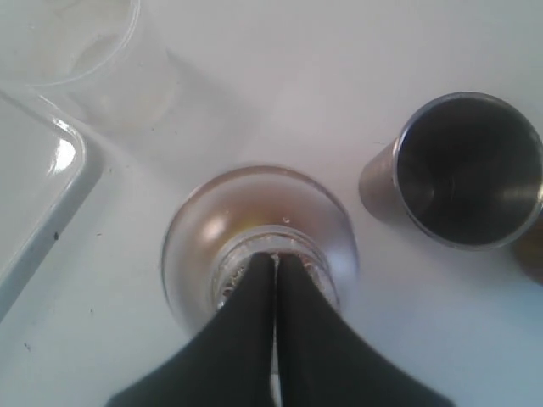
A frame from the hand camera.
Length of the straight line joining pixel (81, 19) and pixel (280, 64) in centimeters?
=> 16.9
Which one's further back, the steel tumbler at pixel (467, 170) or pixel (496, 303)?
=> pixel (496, 303)
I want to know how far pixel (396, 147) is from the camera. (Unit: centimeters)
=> 23.5
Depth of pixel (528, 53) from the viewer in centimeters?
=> 37.3
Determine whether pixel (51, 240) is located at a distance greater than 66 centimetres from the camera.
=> no
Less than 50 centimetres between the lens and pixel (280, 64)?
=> yes
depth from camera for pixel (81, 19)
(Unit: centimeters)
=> 35.1
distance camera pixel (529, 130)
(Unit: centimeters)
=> 23.2
